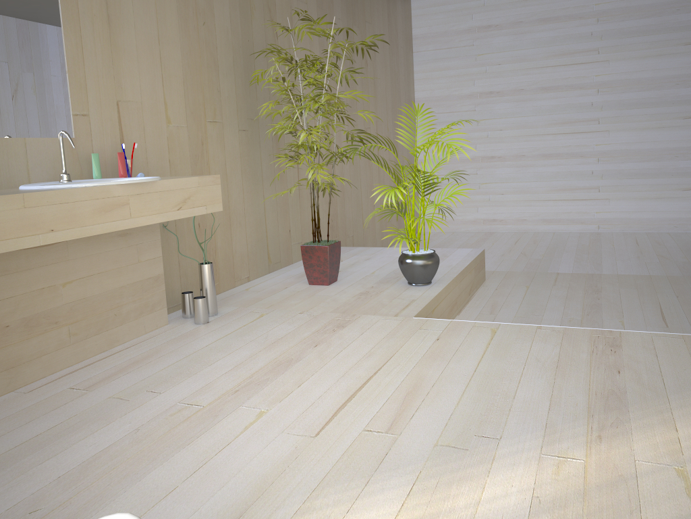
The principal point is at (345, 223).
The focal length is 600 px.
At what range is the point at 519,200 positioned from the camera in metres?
7.48

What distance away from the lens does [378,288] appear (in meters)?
3.71

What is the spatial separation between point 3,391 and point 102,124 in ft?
4.24

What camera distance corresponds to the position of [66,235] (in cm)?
207

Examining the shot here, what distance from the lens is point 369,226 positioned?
6.27 metres

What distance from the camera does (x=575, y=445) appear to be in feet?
5.49

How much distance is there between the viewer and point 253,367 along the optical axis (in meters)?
2.43

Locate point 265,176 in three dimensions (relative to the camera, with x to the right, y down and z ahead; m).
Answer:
(-0.58, -0.34, 4.33)

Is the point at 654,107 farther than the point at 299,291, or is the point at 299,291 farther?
the point at 654,107

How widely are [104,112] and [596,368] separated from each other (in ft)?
8.13

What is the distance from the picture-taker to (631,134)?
6.89m

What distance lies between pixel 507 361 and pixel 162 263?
1.79 m

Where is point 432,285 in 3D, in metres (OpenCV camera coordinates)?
(0.54, 0.38, 3.71)

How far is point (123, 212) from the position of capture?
2316mm

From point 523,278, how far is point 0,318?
12.7 feet

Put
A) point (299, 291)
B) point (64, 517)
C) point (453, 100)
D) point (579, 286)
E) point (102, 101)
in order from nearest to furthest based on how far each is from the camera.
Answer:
point (64, 517) < point (102, 101) < point (299, 291) < point (579, 286) < point (453, 100)

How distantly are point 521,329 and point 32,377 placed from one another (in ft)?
6.88

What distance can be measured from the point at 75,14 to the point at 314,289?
201 centimetres

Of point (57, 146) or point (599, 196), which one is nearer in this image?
point (57, 146)

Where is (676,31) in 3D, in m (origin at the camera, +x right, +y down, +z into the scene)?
(3.65, -2.12, 6.59)

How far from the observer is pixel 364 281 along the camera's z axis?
3929 millimetres

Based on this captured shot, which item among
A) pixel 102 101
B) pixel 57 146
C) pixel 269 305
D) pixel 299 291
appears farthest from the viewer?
pixel 299 291
